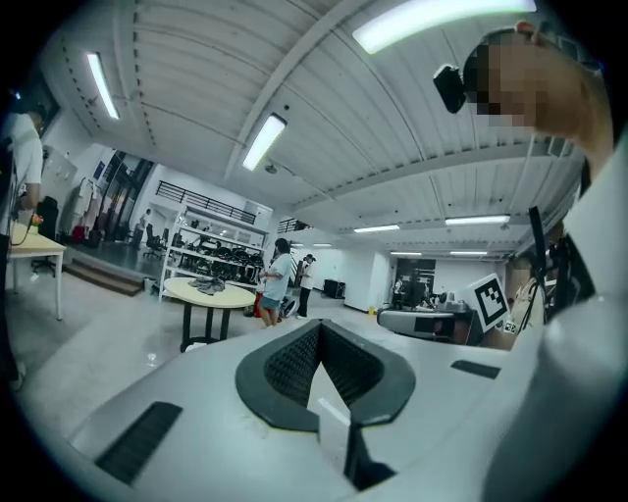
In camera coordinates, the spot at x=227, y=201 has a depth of 7.3 m.
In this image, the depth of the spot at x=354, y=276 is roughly 5.7 m.
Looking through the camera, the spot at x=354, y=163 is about 2.0 m away.
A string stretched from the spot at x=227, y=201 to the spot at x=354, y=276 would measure 7.7 m.
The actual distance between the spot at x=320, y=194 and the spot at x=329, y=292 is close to 4.0 m.
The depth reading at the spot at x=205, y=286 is 1.3 m.
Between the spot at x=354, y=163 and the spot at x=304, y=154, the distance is 0.8 m.
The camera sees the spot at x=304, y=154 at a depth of 2.1 m.
